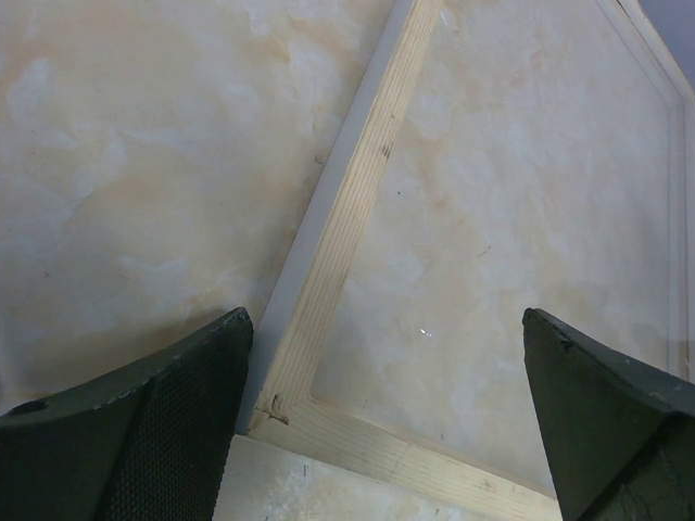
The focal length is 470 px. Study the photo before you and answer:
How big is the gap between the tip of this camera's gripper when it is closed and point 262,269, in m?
0.05

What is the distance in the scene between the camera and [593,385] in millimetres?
94

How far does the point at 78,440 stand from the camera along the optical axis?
67mm

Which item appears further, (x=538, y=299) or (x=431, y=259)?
(x=538, y=299)

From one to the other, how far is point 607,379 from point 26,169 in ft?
0.50

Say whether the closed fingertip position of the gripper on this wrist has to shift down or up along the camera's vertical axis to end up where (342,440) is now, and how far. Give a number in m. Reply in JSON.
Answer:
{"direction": "down", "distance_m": 0.037}

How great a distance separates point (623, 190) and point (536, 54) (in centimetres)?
12.9

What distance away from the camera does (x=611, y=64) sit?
0.38 metres

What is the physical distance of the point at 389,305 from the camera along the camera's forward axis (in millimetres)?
193

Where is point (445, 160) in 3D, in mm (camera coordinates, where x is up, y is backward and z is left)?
(50, -230, -49)

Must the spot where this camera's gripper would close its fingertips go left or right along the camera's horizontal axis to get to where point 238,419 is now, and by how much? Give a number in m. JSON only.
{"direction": "left", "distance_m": 0.044}

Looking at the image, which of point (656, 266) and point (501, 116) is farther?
point (656, 266)

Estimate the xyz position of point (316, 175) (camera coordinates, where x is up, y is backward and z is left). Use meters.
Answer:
(0.033, -0.185, 0.012)

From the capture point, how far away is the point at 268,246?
168 mm

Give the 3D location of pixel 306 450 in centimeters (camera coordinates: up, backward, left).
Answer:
(-5.7, -14.1, 1.2)

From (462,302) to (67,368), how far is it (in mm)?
156

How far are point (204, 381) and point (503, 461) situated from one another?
0.16 m

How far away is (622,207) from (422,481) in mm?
281

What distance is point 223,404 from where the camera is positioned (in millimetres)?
125

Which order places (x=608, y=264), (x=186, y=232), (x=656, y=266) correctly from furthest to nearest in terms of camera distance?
(x=656, y=266) → (x=608, y=264) → (x=186, y=232)

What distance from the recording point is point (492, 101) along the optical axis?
0.867 feet

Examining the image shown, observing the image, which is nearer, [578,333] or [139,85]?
[578,333]

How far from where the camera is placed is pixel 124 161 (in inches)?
5.74

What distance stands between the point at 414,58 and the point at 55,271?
0.518ft

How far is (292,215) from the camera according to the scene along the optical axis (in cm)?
17.5

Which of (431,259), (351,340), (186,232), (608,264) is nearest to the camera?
(186,232)

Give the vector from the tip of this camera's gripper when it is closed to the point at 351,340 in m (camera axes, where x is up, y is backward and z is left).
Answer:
(-0.011, -0.031, 0.011)
